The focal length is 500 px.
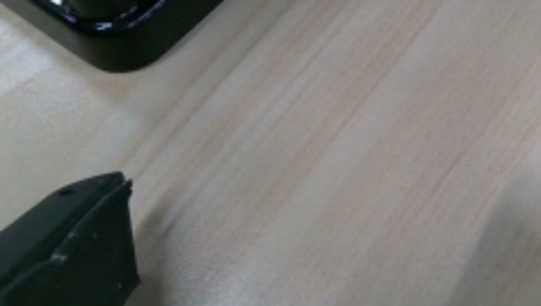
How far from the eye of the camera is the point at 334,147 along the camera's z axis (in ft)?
0.366

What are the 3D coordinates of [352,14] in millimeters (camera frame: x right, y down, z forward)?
(22, -36, 130)

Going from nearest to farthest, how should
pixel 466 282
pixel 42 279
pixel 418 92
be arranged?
pixel 42 279 < pixel 466 282 < pixel 418 92

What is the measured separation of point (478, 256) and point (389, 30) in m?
0.061

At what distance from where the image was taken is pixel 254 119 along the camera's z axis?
4.57 inches

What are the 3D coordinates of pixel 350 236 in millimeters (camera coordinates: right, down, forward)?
(17, 17, 102)

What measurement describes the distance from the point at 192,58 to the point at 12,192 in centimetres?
5.1

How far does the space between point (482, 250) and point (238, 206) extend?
0.169ft

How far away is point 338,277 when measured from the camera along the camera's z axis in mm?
98

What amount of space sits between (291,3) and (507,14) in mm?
58

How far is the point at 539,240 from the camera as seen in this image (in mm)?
98

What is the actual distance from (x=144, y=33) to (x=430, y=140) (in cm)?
7.0

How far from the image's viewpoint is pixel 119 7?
11.5cm

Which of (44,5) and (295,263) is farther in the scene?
(44,5)

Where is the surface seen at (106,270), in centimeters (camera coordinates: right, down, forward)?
(-2.5, 1.8, 7.8)

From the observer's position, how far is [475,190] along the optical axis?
4.11 inches

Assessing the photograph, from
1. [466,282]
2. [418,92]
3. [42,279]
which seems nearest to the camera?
[42,279]

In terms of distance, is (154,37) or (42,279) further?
(154,37)

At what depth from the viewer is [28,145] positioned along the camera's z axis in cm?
11.6

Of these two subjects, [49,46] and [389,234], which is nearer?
[389,234]

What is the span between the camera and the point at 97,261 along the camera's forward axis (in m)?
0.076

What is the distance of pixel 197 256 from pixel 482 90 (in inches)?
3.03

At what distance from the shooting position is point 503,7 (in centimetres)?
12.8
